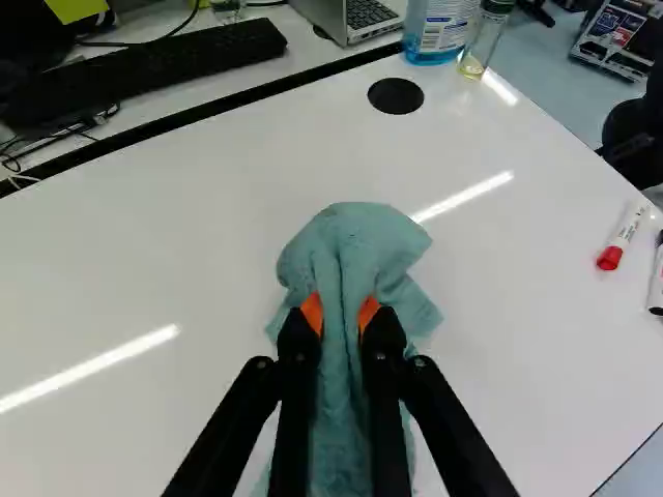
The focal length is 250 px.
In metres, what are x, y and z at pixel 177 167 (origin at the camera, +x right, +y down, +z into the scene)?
(-0.226, -0.126, 0.339)

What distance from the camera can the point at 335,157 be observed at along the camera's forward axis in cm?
34.7

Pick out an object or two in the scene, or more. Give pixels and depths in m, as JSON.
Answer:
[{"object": "bunched green towel", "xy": [358, 250], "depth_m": 0.147}, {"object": "flat black disc", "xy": [397, 95], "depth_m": 0.398}]

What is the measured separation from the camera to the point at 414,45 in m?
0.40

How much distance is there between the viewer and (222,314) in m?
0.26

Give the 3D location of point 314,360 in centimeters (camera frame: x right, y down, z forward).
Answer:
(-1.2, 4.7, 11.2)

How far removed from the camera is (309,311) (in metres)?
0.13

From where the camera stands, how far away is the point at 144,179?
1.083 ft

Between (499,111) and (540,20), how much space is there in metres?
2.83

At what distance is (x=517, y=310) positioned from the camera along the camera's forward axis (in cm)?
26.1

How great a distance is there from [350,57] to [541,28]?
271.3 centimetres

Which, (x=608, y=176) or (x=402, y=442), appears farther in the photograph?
(x=608, y=176)

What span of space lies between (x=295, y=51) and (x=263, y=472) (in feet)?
1.98

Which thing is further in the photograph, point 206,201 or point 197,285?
point 206,201

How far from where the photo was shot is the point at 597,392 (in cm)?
22.8

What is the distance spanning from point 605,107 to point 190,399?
100.78 inches

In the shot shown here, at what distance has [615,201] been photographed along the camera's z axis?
0.31 meters

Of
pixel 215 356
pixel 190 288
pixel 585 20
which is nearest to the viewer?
pixel 215 356
